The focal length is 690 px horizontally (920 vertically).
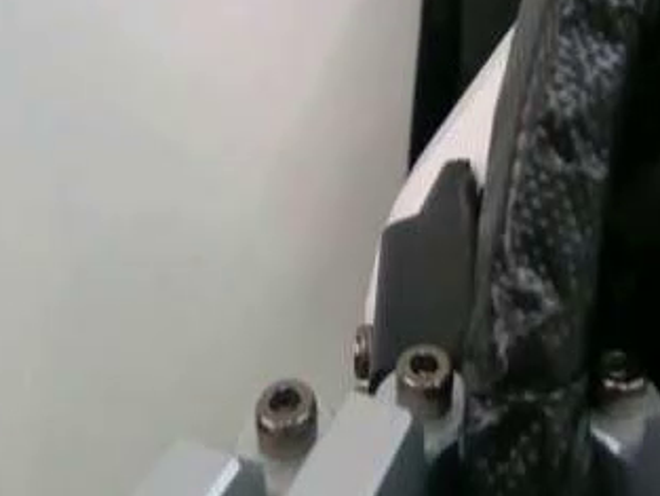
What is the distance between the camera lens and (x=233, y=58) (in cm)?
37.4

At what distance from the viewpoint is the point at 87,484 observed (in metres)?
0.436

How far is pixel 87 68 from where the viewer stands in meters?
0.365

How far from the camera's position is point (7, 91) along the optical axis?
363mm

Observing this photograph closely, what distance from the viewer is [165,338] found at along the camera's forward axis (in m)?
0.416

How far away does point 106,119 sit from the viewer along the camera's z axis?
0.374 meters

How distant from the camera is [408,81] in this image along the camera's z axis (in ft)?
1.291

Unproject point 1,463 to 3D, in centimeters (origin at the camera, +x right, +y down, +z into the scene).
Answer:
(-18.6, 9.1, 42.3)

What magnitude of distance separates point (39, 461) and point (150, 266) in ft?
0.364

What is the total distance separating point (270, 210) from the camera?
40.3 centimetres

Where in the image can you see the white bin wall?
[454, 146]

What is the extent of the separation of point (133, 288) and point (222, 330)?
0.053 m

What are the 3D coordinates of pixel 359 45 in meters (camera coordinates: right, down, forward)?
(0.017, -0.085, 0.383)

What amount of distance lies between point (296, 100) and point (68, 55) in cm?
11.6

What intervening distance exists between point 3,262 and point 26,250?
13 mm
